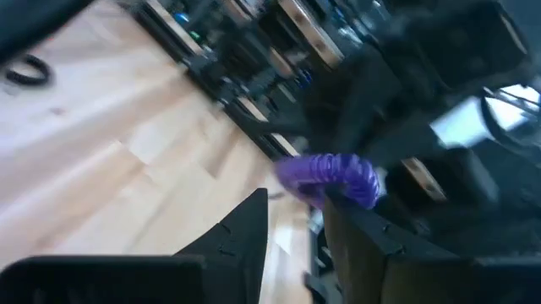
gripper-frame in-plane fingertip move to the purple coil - right: 0.016m, then up: 0.013m
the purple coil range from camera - 0.105m
